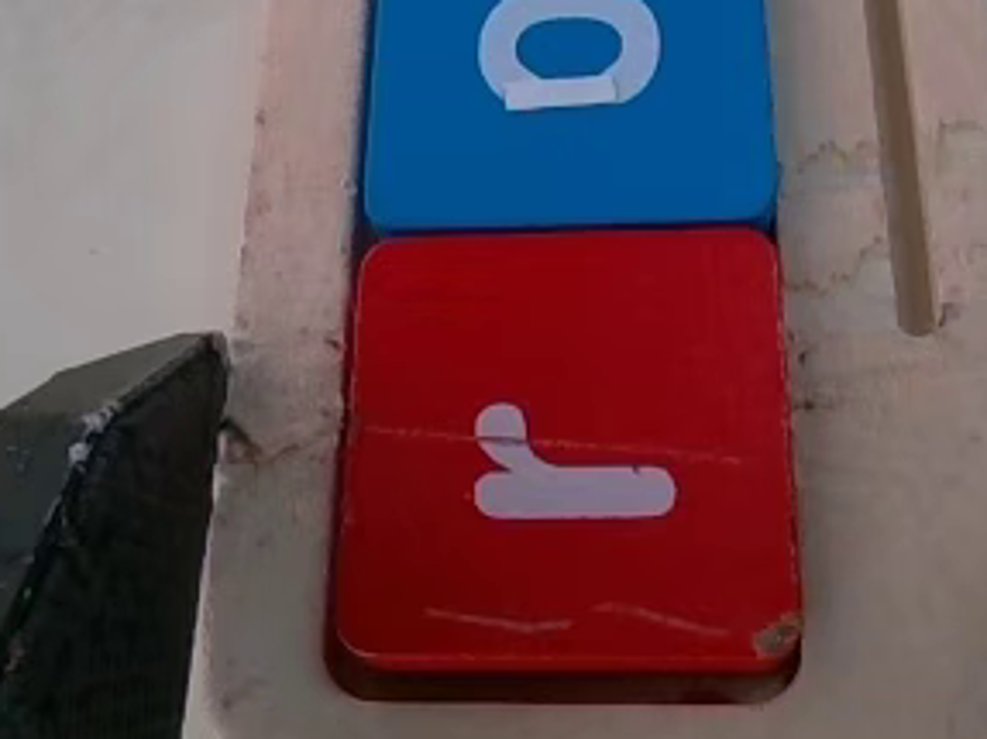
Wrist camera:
width check, the red block vs 5 centimetres: is it wider -> no
what is distance of the red block to the camera -> about 9.5 centimetres
